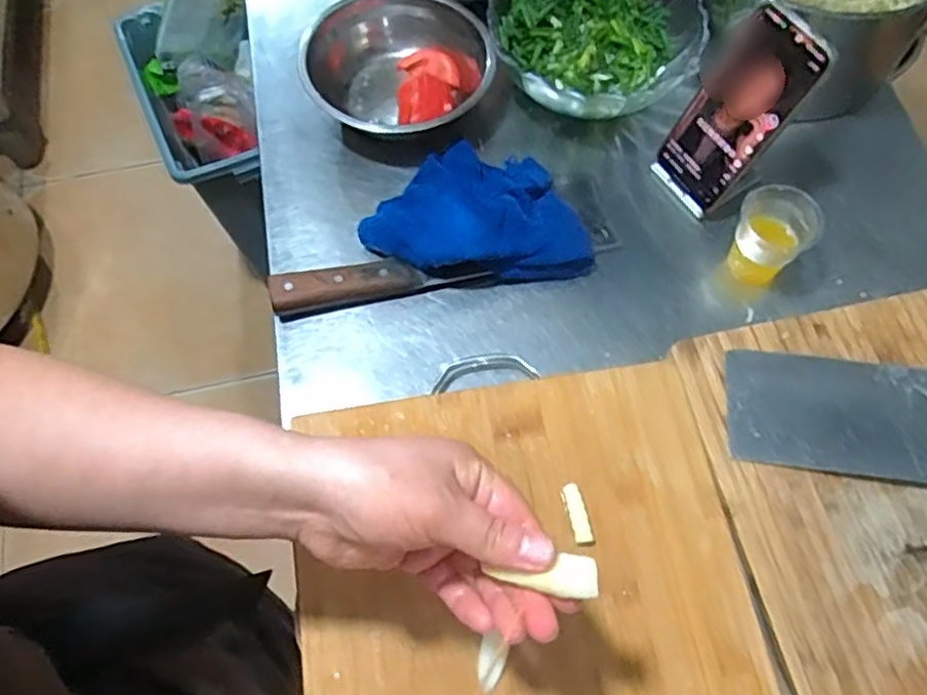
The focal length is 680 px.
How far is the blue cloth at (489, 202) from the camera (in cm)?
56.8
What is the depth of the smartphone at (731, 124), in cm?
54.4
